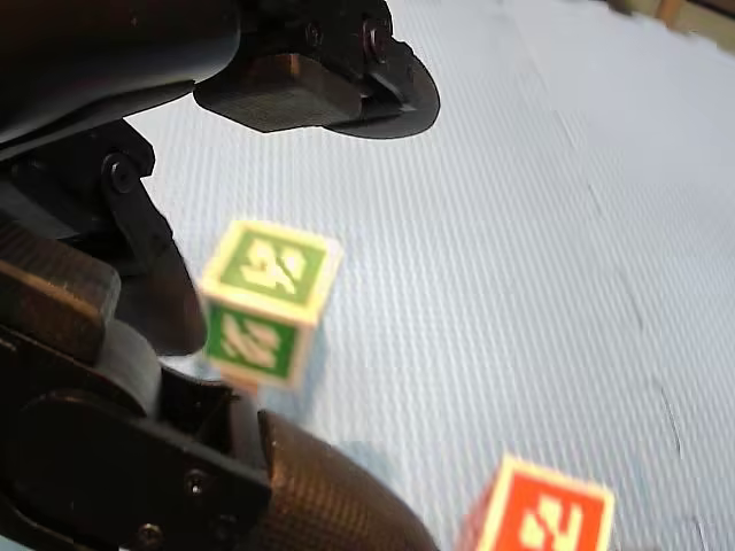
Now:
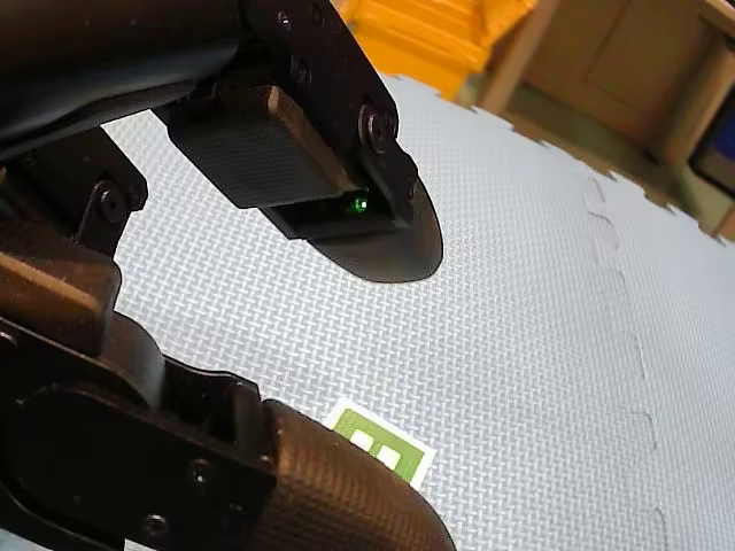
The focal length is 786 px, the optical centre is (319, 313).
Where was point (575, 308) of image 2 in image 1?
[484, 99]
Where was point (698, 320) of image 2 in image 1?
[621, 89]
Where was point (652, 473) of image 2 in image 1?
[600, 237]
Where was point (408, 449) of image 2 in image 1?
[314, 252]
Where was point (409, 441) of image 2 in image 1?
[314, 245]
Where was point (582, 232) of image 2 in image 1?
[480, 31]
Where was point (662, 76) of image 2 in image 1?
out of view
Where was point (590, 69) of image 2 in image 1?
out of view
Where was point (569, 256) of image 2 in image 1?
[469, 55]
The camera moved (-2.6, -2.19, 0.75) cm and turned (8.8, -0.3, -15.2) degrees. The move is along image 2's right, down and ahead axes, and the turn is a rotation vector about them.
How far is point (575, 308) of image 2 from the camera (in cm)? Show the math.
In image 1: (484, 99)
Lens distortion: too large to triangulate
Depth by eye ~ 37.1 cm
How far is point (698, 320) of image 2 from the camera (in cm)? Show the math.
In image 1: (621, 89)
Lens distortion: too large to triangulate
Depth by eye ~ 41.2 cm
